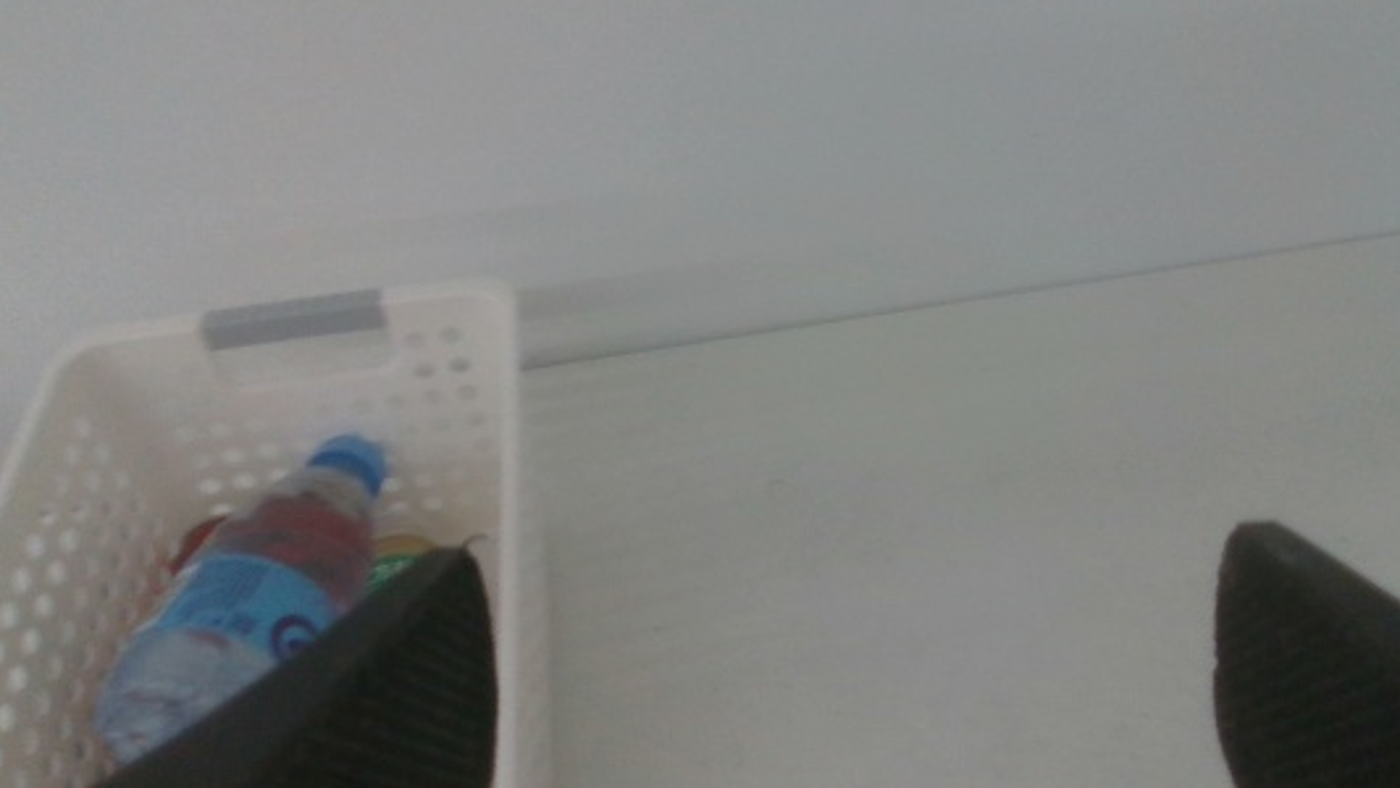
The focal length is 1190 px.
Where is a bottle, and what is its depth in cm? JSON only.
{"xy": [274, 576], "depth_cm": 43.3}
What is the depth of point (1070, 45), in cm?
59.9
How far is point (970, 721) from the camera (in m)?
0.502
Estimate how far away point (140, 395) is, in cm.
49.9
